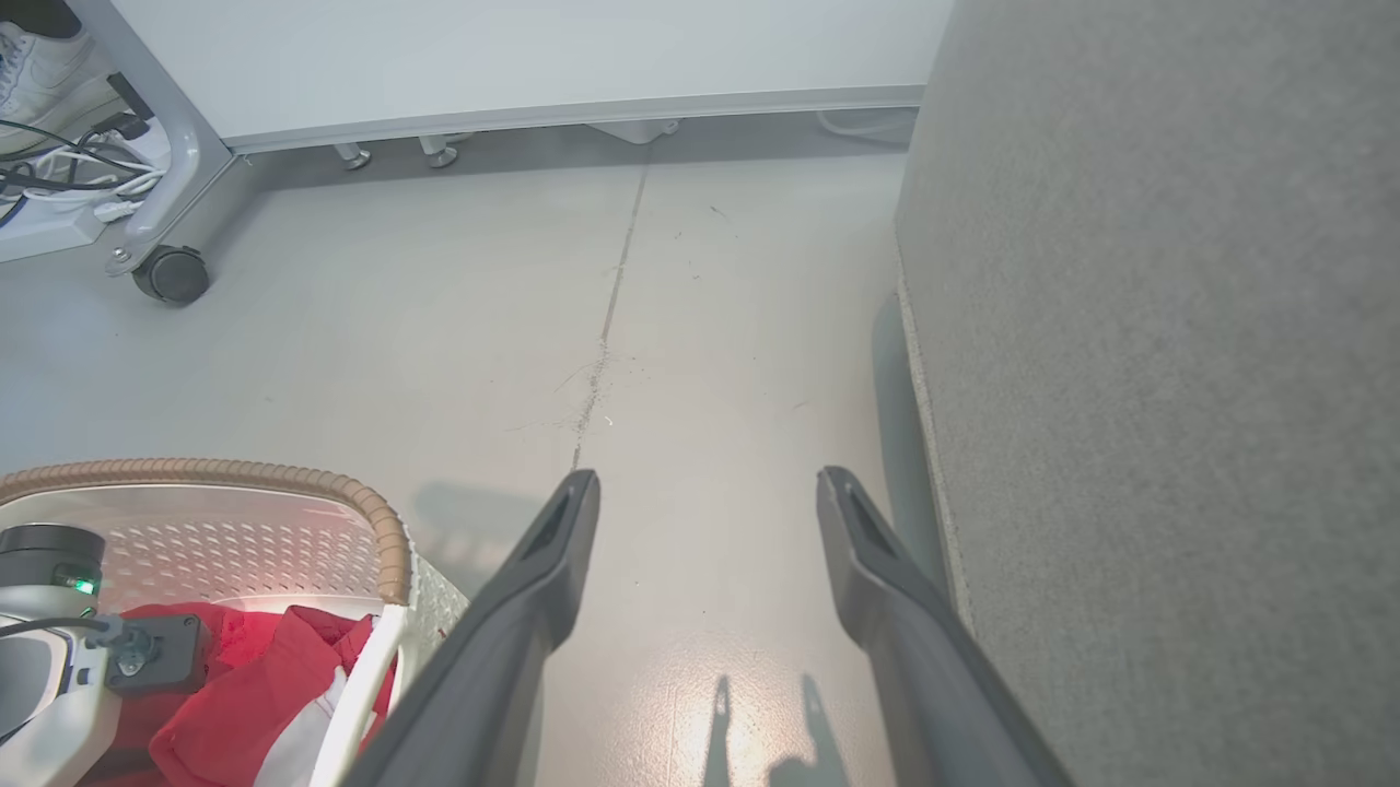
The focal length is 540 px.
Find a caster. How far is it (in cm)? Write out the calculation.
Position in the image: (171, 272)
Endpoints: (153, 297), (197, 251)
Apparent size = sqrt((197 - 153)^2 + (297 - 251)^2) = 64 px
Physical size: about 6.2 cm
Depth = focal length * physical size / apparent size = 540 * 6.2 / 64 = 52.3 cm
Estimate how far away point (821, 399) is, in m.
0.412
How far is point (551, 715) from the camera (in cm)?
30.7
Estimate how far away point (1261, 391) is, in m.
0.092
